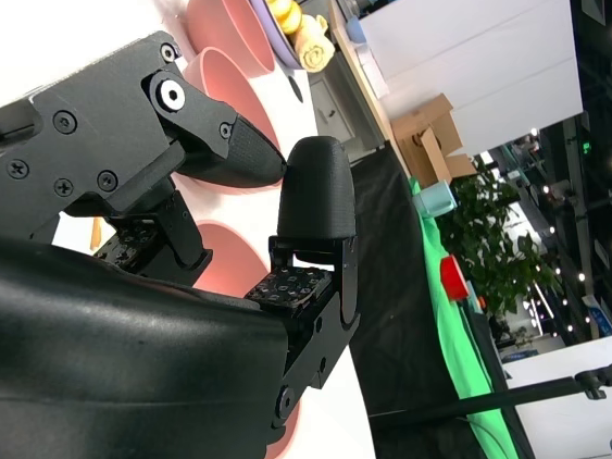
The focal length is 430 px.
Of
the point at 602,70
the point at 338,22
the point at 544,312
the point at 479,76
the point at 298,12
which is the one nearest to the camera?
the point at 298,12

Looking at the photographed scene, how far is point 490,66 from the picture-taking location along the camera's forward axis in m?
2.05

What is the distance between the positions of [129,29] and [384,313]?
0.72 m

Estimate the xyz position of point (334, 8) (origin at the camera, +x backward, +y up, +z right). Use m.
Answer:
(-1.765, 0.919, 0.117)

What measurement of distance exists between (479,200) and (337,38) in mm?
2468

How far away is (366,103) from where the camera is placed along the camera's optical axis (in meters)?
1.85

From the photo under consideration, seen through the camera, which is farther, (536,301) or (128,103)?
(536,301)

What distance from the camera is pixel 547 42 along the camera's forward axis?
1.98 meters

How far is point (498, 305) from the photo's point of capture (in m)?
3.48

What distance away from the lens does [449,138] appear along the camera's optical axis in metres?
2.18

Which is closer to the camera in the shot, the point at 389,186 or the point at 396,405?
the point at 396,405

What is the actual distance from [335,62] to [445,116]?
66.2 cm

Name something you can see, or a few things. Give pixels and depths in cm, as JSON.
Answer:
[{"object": "leafy plant", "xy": [495, 235], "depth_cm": 366.1}]

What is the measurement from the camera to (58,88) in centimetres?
6.6

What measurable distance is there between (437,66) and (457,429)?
1.76 metres

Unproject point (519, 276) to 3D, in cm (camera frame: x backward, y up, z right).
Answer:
(-349.1, -38.2, 172.1)

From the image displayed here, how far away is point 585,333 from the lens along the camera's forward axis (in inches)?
167.06

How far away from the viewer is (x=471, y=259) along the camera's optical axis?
3645 millimetres
